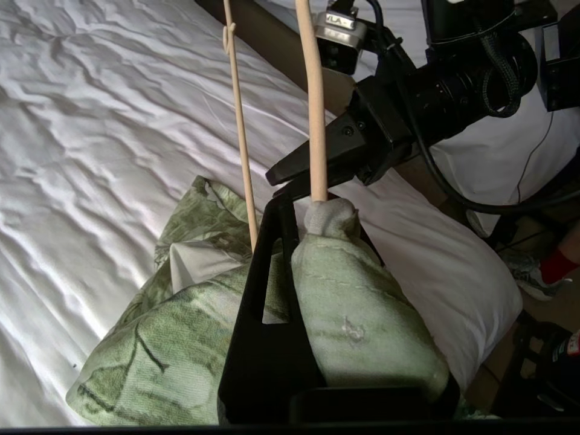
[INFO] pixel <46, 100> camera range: 21.9 inches
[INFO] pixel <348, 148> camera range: 10.2 inches
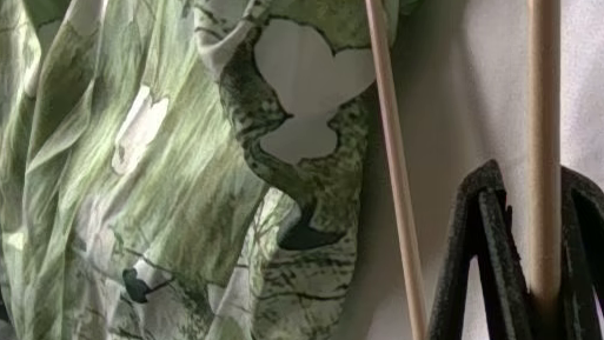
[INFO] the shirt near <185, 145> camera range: 11.3 inches
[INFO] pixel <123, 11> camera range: 13.8 inches
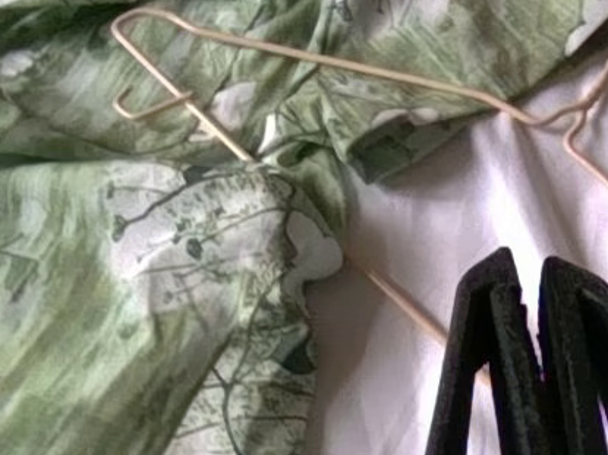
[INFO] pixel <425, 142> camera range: 16.7 inches
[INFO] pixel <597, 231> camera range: 15.1 inches
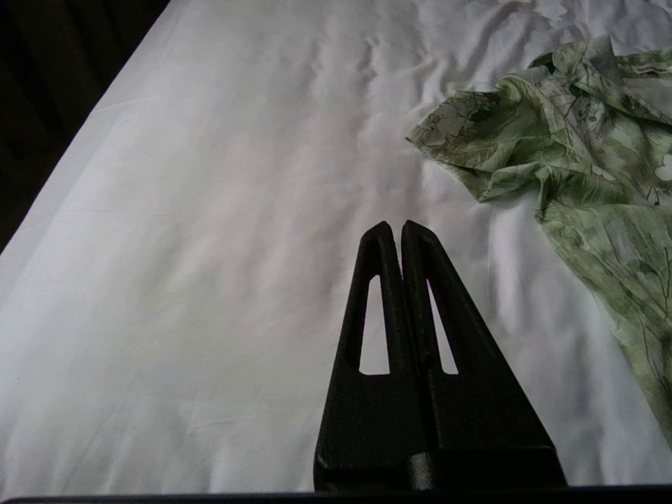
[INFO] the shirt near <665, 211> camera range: 14.6 inches
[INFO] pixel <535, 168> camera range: 15.9 inches
